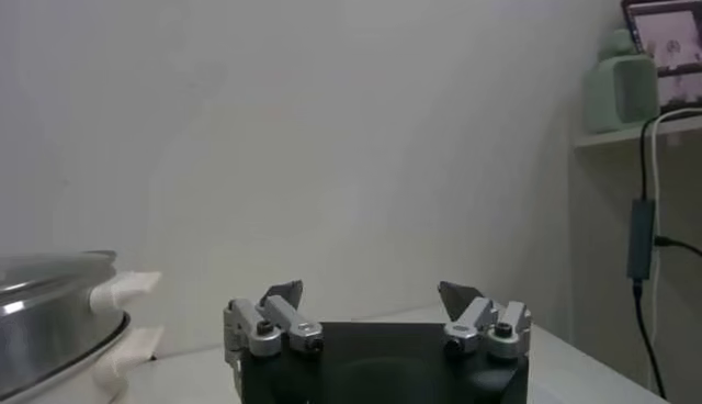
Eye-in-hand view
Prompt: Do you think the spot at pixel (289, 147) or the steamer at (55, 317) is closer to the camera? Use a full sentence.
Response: Out of the spot at pixel (289, 147) and the steamer at (55, 317), closest to the camera is the steamer at (55, 317).

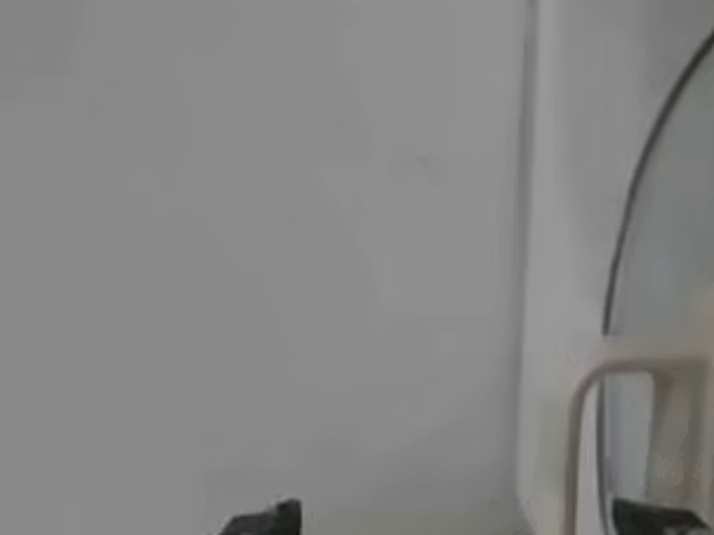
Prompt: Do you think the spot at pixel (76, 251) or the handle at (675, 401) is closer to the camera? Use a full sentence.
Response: Out of the spot at pixel (76, 251) and the handle at (675, 401), closest to the camera is the handle at (675, 401).

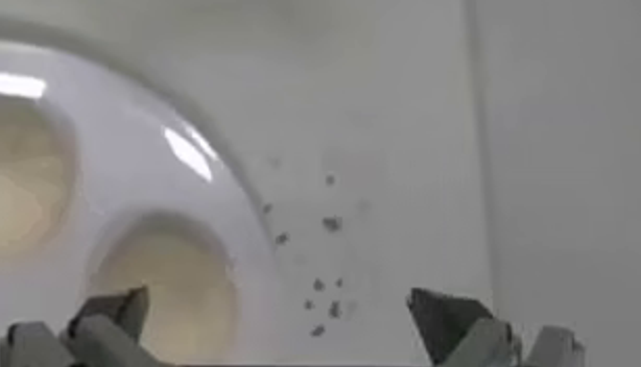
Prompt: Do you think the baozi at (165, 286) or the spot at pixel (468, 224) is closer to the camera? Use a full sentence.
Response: Out of the baozi at (165, 286) and the spot at pixel (468, 224), closest to the camera is the baozi at (165, 286).

